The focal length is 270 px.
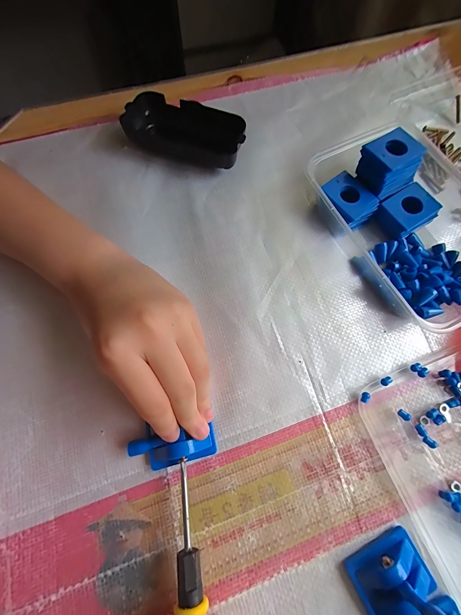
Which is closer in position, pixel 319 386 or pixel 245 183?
pixel 319 386

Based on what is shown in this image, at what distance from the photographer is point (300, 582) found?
0.532 ft

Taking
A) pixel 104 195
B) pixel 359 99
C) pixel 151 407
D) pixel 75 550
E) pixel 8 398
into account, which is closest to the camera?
pixel 151 407

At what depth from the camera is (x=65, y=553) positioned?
162 mm

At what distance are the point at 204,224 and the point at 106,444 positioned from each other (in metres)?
0.188

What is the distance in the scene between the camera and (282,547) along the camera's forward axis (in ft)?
0.546

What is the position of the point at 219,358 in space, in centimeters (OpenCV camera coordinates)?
(-0.9, 3.9, 20.3)

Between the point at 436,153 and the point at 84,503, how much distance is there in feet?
1.401

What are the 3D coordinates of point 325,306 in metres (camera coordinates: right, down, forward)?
(0.078, -0.001, 0.217)

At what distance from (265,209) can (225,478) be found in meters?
0.217

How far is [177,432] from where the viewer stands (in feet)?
0.543

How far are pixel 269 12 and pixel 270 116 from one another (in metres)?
0.970

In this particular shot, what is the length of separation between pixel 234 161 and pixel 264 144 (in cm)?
5.4

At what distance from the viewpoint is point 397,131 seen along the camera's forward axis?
0.744 feet

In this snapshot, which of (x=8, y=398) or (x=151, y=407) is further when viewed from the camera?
(x=8, y=398)

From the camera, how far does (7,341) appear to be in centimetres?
20.1

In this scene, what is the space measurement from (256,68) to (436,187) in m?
0.236

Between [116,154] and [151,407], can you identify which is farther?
[116,154]

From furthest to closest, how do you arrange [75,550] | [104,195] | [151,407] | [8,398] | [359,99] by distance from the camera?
[359,99] → [104,195] → [8,398] → [75,550] → [151,407]

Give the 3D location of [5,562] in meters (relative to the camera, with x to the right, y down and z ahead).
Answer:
(-0.135, 0.153, 0.159)

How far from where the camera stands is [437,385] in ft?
0.667

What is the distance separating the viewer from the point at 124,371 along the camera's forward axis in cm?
13.0

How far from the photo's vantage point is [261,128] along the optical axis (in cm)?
27.8
